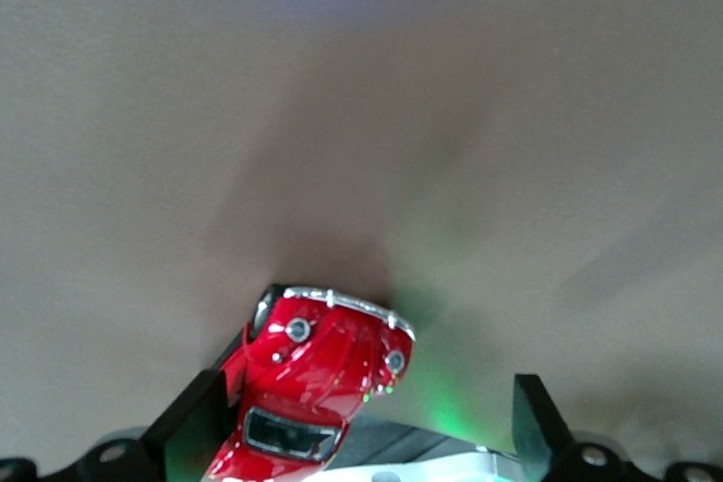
side shift to align with the toy @ 317,386 - left: 1.5 centimeters
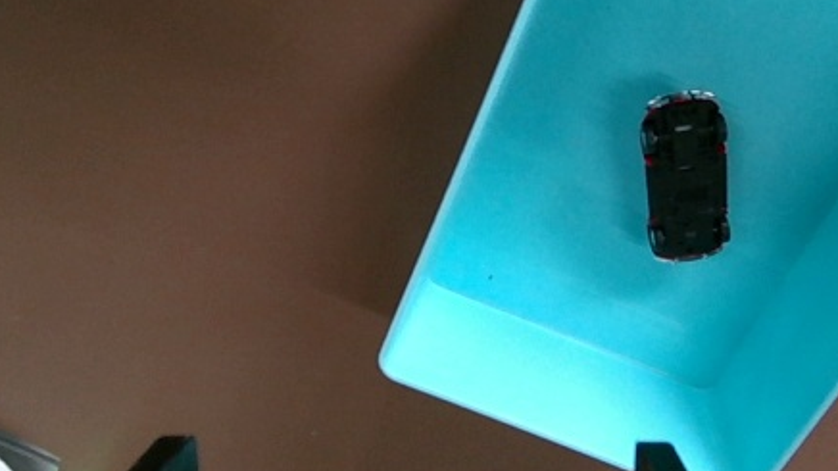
side shift to align with the red beetle toy @ 683,179 - right: 13.9 centimeters
